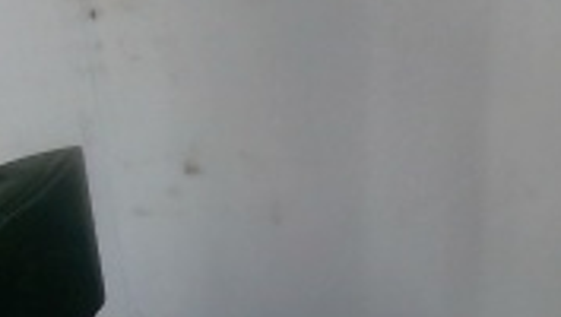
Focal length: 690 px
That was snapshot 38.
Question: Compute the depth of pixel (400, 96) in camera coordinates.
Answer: 0.267 m

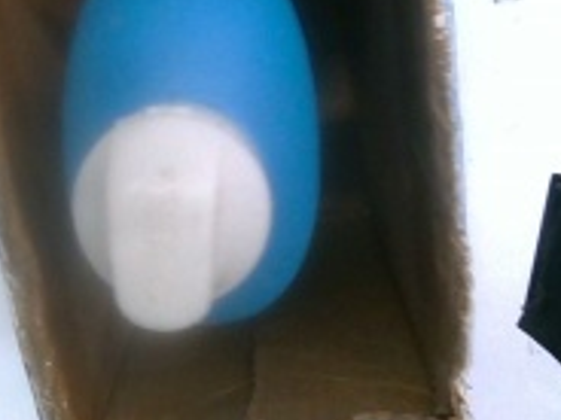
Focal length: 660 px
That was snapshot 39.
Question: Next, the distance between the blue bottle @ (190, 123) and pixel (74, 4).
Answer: 0.123 m

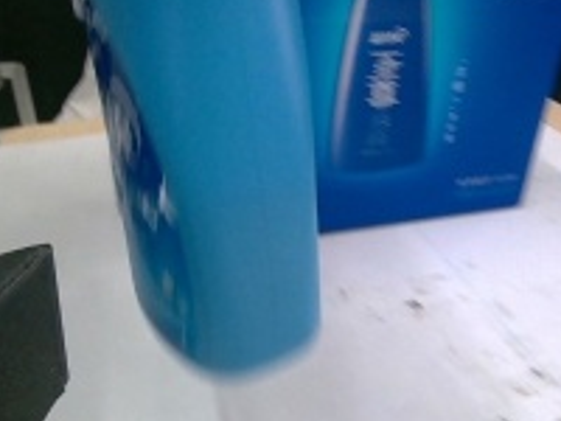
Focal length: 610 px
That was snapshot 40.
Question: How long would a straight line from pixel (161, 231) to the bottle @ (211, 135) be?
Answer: 0.027 m

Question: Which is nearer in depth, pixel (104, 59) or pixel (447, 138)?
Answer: Pixel (104, 59)

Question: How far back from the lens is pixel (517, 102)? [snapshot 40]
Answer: 0.392 m

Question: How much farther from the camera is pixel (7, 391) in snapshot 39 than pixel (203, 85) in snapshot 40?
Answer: 0.209 m

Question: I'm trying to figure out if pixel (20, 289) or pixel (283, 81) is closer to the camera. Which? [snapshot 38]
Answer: Pixel (20, 289)

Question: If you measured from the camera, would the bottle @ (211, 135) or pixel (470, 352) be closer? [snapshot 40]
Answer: The bottle @ (211, 135)

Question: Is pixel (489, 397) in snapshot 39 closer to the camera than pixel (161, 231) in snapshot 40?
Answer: Nope

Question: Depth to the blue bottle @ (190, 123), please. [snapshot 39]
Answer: 0.103 m

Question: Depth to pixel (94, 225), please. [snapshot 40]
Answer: 0.419 m

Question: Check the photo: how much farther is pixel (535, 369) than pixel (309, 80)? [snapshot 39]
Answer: 0.197 m

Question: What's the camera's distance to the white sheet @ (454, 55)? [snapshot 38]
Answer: 0.257 m

